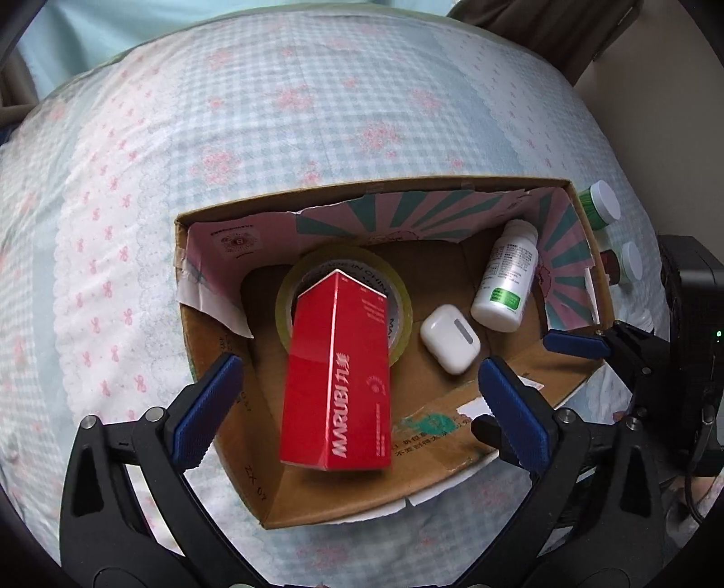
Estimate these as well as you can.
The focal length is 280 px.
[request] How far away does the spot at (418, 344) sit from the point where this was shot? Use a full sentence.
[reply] From the look of it, the spot at (418, 344) is 9.2 in from the camera.
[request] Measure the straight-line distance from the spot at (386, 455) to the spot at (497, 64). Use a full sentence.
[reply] A straight line from the spot at (386, 455) to the spot at (497, 64) would be 24.9 in long.
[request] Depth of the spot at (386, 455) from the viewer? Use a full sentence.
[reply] The picture puts the spot at (386, 455) at a depth of 4.8 in.
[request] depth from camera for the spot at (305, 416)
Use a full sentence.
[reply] The spot at (305, 416) sits 4.8 in from the camera.
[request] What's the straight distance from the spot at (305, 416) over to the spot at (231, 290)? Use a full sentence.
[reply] From the spot at (305, 416) to the spot at (231, 290) it is 4.1 in.
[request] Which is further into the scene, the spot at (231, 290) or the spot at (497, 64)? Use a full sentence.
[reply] Between the spot at (231, 290) and the spot at (497, 64), the greater distance from the camera belongs to the spot at (497, 64).
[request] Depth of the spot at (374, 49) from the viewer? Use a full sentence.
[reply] The estimated depth of the spot at (374, 49) from the camera is 12.4 in.
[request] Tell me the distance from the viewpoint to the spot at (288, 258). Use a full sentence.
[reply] Relative to the camera, the spot at (288, 258) sits at a depth of 7.9 in.
